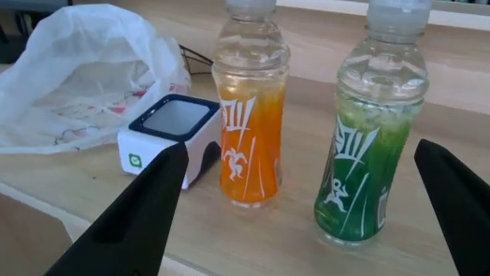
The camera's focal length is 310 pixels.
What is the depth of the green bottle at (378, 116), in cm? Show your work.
Physical size ≈ 5.9 cm
Edges: (336, 103), (411, 127)
Size in the image = sqrt((411 - 336)^2 + (127 - 103)^2) = 79 px
Depth = focal length * physical size / size in the image = 310 * 5.9 / 79 = 23.2 cm
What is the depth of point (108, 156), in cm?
41.3
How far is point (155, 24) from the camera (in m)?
0.737
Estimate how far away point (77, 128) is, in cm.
46.3
